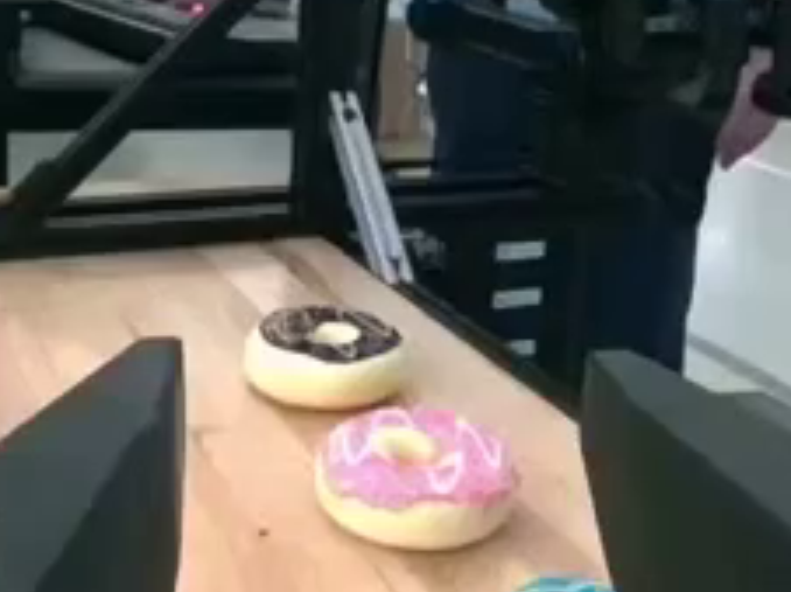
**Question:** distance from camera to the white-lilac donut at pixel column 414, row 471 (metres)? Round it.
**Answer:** Approximately 0.44 metres

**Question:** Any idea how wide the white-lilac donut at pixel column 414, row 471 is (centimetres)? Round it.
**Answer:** Approximately 8 centimetres

